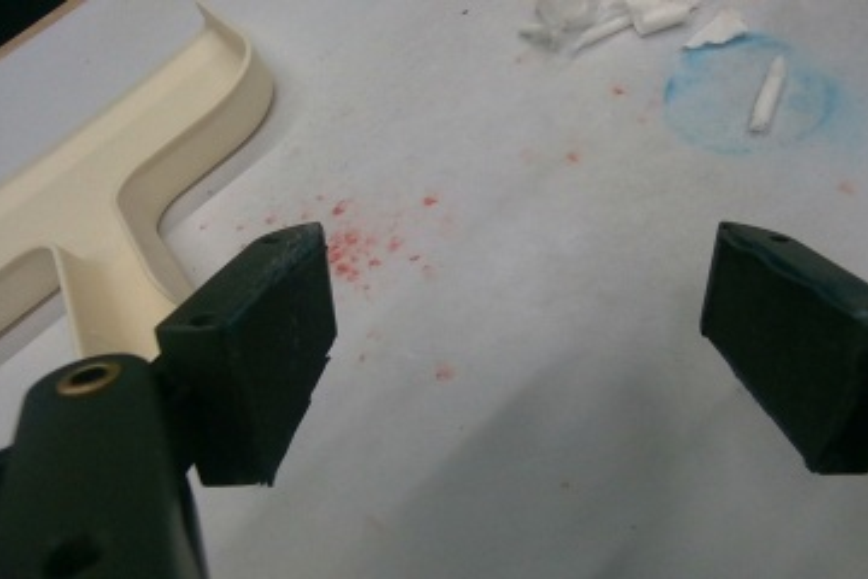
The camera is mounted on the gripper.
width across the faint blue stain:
0.044 m.
